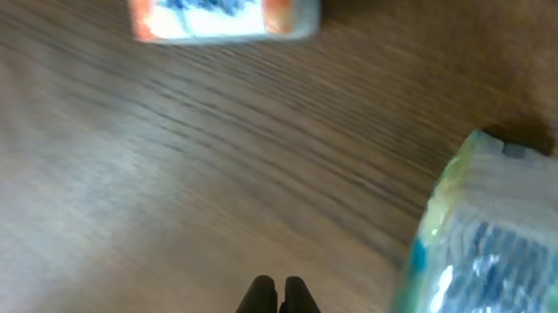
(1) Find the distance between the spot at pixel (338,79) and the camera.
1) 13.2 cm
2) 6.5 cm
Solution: 1
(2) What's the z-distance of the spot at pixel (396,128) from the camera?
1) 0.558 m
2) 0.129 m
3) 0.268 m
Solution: 2
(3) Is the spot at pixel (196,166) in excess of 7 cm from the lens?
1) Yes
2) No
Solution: 1
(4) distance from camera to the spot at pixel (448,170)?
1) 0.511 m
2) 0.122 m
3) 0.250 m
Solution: 2
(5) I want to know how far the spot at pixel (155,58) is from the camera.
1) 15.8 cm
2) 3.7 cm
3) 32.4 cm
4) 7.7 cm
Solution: 1
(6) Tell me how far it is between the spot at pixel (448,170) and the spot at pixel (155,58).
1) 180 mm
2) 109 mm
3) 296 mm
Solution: 2
